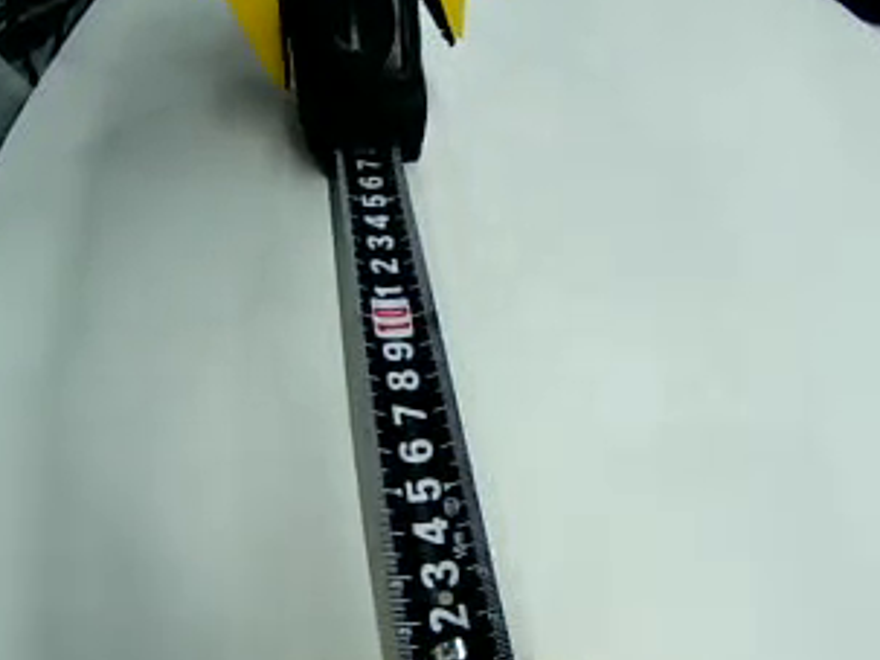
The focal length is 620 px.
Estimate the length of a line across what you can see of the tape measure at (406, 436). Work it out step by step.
Real size ≈ 2.2 cm
Edge pixels: (368, 445), (459, 425)
Size in pixels = √((459 - 368)² + (445 - 425)²) = 93 px
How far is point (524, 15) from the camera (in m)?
0.281
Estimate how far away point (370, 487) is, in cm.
14.6
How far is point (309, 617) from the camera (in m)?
0.135
